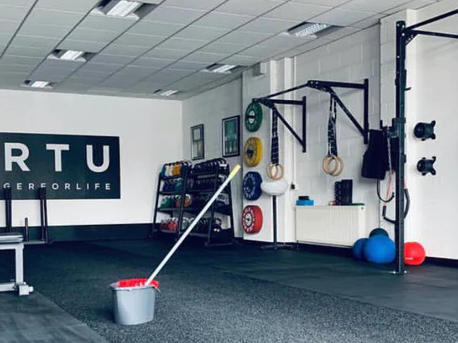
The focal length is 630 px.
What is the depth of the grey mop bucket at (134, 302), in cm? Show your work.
Edges: (134, 278), (134, 326)
True size: about 29.3 cm
Apparent size = 326 - 278 = 48 px
Depth = focal length * true size / apparent size = 630 * 29.3 / 48 = 384.6 cm
